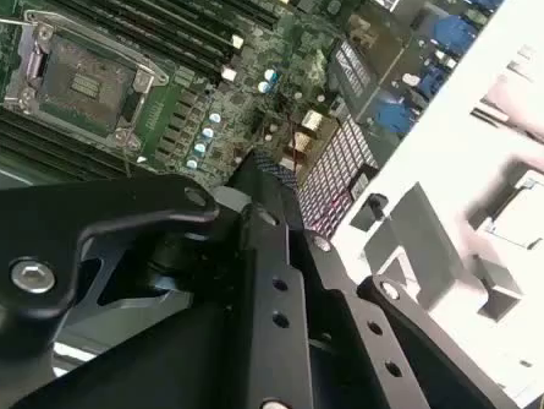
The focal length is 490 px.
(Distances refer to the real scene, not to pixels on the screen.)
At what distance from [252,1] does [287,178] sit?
187 mm

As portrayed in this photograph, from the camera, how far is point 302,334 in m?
0.083

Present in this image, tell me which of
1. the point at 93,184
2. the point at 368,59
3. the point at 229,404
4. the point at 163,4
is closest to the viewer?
the point at 229,404

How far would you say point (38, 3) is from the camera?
0.306 meters

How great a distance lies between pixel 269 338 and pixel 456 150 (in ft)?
1.118

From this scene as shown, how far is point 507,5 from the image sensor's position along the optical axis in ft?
0.575

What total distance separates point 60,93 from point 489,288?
0.388m

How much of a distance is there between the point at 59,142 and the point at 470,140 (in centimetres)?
31.1

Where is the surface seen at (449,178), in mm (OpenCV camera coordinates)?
(139, -21, 395)

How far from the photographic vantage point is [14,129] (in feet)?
1.142

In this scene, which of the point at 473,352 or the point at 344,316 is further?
the point at 473,352

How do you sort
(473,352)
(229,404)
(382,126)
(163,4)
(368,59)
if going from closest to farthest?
(229,404), (382,126), (368,59), (163,4), (473,352)

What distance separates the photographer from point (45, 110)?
13.44 inches

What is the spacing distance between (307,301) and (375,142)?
137mm

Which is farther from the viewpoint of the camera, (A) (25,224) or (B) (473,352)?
(B) (473,352)

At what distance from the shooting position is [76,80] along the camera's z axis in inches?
13.01

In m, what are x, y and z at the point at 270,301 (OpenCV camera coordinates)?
(0.000, 0.017, 0.087)

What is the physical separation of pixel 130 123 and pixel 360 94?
178mm

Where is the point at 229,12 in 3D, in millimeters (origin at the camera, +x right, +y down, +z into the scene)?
(-28, -125, 315)

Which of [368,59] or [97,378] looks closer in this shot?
[97,378]

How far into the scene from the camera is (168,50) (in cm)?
32.5

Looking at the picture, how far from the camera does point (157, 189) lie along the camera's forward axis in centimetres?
10.8

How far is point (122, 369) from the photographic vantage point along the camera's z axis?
6.9 cm
